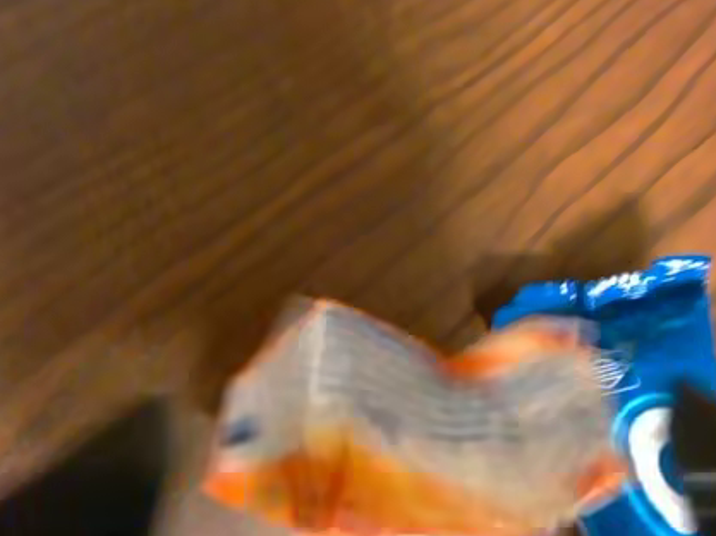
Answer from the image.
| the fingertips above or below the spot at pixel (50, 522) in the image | Above. |
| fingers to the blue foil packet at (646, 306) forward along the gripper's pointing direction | 2.3 inches. |
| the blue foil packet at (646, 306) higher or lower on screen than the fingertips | Higher. |
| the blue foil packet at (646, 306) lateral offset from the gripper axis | Right by 2.6 inches. |
